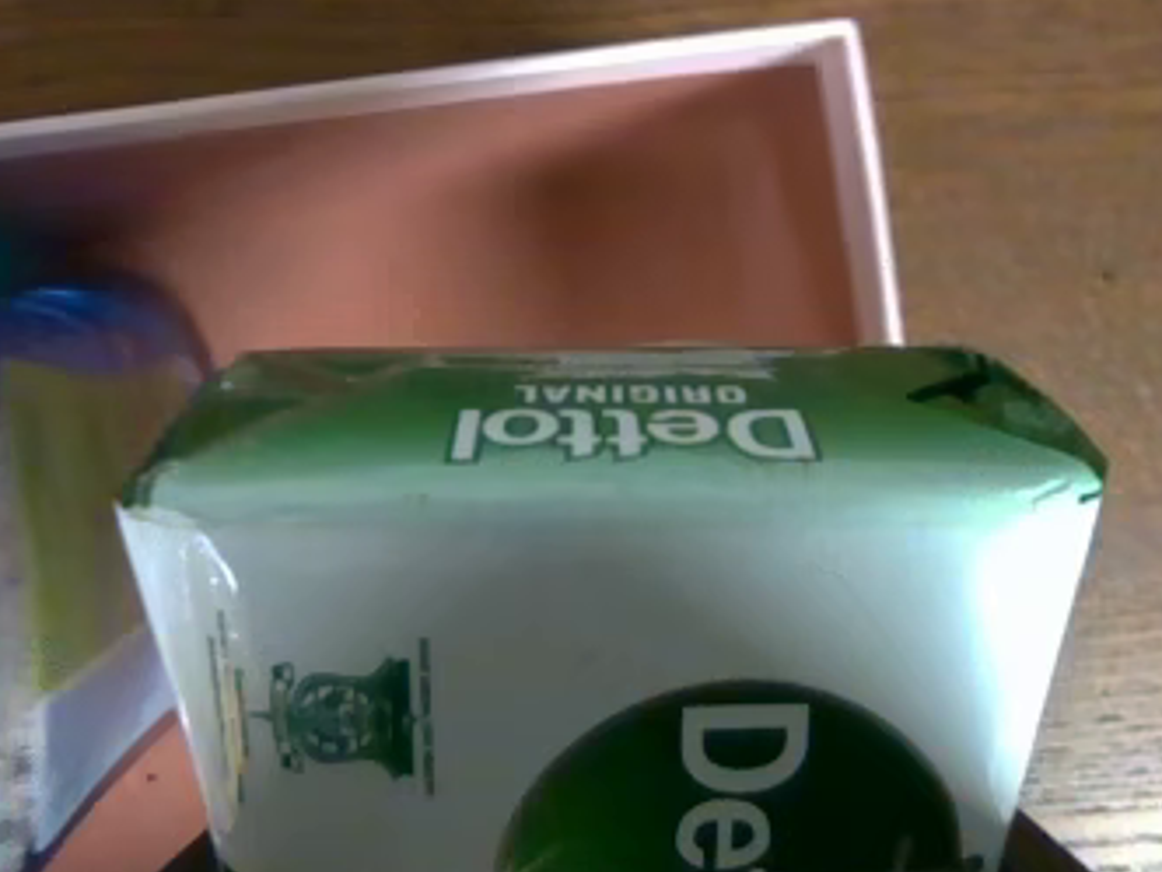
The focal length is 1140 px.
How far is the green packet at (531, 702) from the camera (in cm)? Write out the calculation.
Real size ≈ 5.1 cm
Endpoints: (180, 702), (1041, 702)
Apparent size = 1041 − 180 = 861 px
Distance = focal length × real size ÷ apparent size = 1140 × 5.1 ÷ 861 = 6.8 cm
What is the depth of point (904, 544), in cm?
6.4
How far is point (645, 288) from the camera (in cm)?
22.5
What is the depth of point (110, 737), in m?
0.15
